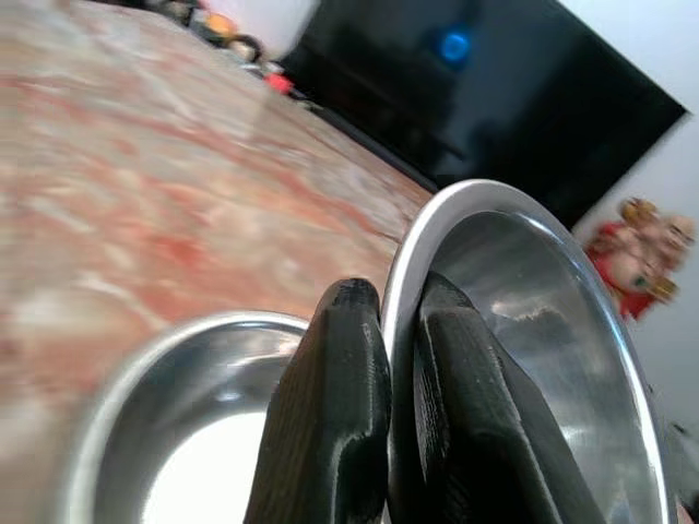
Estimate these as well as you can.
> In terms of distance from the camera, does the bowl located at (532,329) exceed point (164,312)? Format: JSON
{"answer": false}
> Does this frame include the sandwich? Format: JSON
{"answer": false}
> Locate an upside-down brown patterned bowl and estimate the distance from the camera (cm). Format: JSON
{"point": null, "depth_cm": null}
